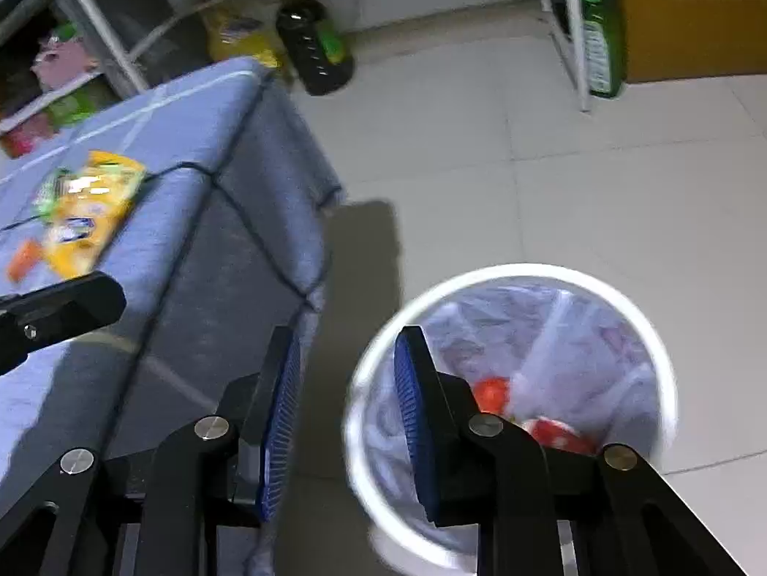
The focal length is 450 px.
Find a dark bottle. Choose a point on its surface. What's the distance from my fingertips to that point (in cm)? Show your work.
Where the fingertips would meet: at (347, 354), depth ~ 12.9 cm
Dark bottle: at (323, 63), depth ~ 120.9 cm
Ahead = object depth - fingertip depth = 120.9 - 12.9 = 108.0 cm
Right of the fingertips ~ -5.7 cm
Down from the fingertips ~ -50.5 cm
Straight-line distance = sqrt(ahead**2 + right**2 + down**2) = sqrt(108.0**2 + (-5.7)**2 + (-50.5)**2) = 119.4 cm
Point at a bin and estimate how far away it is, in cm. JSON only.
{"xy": [579, 357], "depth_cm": 34.1}
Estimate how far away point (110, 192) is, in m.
0.344
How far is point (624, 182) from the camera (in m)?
0.680
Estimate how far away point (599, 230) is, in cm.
64.3
